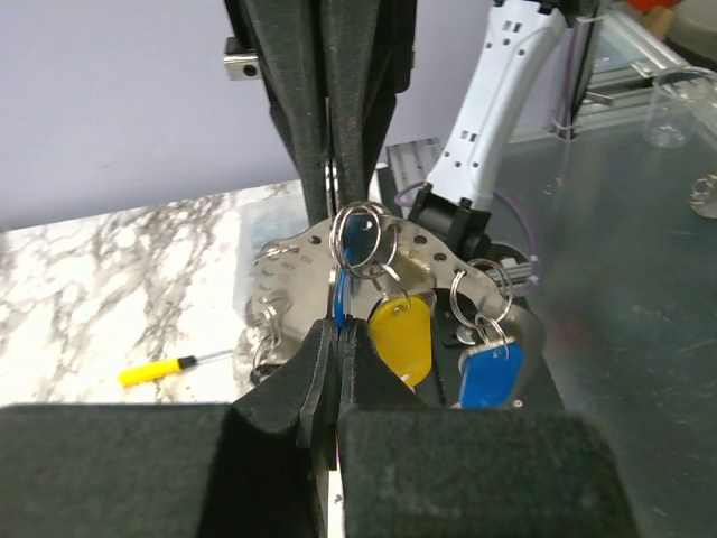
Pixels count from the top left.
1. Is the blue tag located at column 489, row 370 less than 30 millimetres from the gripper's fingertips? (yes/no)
no
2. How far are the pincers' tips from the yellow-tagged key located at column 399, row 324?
My estimate: 2.0 centimetres.
